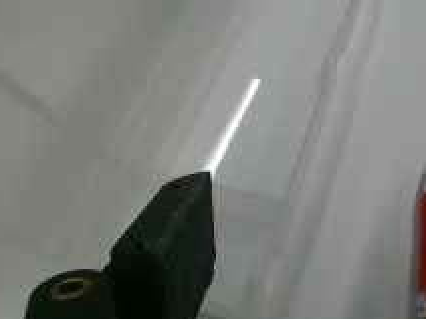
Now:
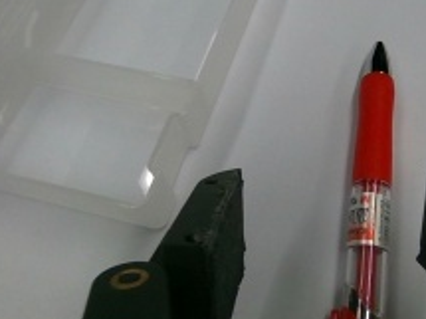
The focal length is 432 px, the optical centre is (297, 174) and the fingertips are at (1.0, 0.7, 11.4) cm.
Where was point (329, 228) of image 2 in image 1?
out of view
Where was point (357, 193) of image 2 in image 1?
[423, 302]
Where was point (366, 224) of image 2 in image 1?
out of view
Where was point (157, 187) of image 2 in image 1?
[254, 292]
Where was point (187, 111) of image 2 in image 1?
[275, 222]
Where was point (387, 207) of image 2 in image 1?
out of view
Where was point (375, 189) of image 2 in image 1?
out of view
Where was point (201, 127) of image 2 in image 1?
[284, 235]
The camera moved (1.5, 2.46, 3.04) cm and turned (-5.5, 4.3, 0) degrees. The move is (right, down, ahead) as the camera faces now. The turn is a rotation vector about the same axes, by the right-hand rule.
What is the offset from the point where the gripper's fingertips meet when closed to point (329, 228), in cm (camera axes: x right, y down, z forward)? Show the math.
Match in image 1: out of view, so can't triangulate
Depth ≈ 13.1 cm
Right of the camera = (x − centre x) × depth / focal length = (329 − 297) × 13.1 / 432 = 1.0 cm
Down from the camera = (y − centre y) × depth / focal length = (228 − 174) × 13.1 / 432 = 1.6 cm
From the fingertips = (right, down, depth) − fingertips = (1.0, 1.6, 13.1) − (1.0, 0.7, 11.4) = (0.0, 0.9, 1.7) cm
If I closed now, would that point be between the fingertips? maybe
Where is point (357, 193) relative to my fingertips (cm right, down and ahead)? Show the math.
Match in image 1: (423, 302)
Lens distortion: small
With the camera's turn undone = (423, 302) rotated by (5.5, -4.3, 0) degrees = (386, 256)
Disparity in y = 256 − 193 = 63 px
Pixels from centre = 256 − 174 = 82 px
Depth = (focal length × move down − pixels from centre × move ahead) / disparity = (432 × 2.46 − 82 × 3.04) / 63 = (1062.72 − 249.28) / 63 = 813.44 / 63 = 12.9 cm
Right of the camera = (x − centre x) × depth / focal length = (357 − 297) × 12.9 / 432 = 1.8 cm
Down from the camera = (y − centre y) × depth / focal length = (193 − 174) × 12.9 / 432 = 0.6 cm
From the fingertips = (right, down, depth) − fingertips = (1.8, 0.6, 12.9) − (1.0, 0.7, 11.4) = (0.8, -0.1, 1.5) cm
If I closed now, would that point be between the fingertips? no
